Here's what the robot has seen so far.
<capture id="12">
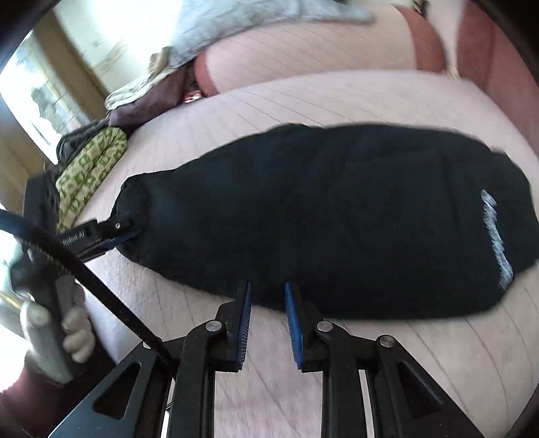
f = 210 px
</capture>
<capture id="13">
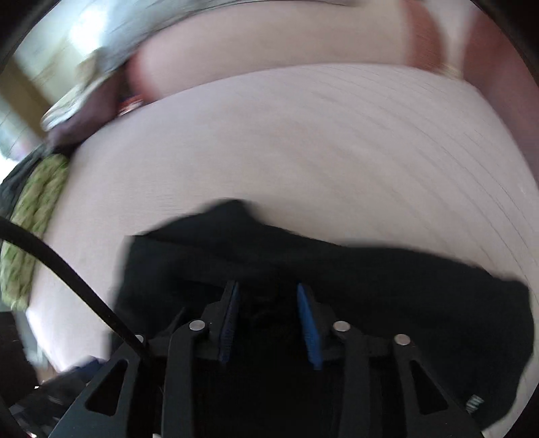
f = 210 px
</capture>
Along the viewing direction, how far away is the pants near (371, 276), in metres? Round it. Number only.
0.13
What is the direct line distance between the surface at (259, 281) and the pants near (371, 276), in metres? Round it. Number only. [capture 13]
0.08
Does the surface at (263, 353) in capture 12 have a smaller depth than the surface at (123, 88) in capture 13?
Yes
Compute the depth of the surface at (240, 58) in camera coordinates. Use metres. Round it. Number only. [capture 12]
0.47
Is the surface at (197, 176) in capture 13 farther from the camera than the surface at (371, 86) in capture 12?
No
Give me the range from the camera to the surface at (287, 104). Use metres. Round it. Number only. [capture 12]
0.35
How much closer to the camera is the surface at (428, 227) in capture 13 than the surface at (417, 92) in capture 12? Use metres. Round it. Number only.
0.11
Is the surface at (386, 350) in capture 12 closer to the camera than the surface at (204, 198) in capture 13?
Yes
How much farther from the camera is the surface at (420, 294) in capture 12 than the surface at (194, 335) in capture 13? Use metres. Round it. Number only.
0.05
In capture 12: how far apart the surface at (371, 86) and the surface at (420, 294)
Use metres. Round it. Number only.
0.41
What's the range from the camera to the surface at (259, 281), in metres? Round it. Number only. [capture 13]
0.14
